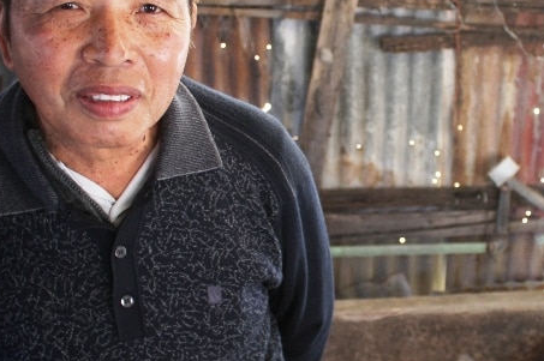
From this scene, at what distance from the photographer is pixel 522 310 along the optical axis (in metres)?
3.10

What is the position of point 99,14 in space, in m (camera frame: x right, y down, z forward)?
(-0.33, -0.32, 1.14)

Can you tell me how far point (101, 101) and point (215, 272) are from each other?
1.45 feet

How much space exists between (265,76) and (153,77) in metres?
3.12

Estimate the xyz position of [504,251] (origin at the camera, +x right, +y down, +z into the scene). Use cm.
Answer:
(195, 59, 490)

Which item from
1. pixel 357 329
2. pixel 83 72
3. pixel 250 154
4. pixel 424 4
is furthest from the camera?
pixel 424 4

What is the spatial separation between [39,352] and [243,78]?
3.19m

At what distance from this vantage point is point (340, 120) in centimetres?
443

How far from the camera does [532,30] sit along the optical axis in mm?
4384

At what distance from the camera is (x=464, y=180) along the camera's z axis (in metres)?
4.70

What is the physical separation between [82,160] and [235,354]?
1.80 feet

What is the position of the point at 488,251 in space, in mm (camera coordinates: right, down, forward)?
(1773, 581, 4812)

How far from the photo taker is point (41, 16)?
114 centimetres

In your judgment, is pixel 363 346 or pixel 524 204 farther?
pixel 524 204

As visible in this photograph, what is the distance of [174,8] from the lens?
3.98 ft

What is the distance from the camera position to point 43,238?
1.25 meters

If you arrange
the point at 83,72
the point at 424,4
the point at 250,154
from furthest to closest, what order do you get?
the point at 424,4 > the point at 250,154 > the point at 83,72

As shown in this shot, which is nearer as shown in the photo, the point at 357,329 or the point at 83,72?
the point at 83,72

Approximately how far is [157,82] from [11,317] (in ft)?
1.86

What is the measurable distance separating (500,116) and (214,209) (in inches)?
152

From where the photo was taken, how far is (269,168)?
1419mm

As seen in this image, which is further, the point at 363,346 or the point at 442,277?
the point at 442,277

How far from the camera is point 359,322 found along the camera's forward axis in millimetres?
3064
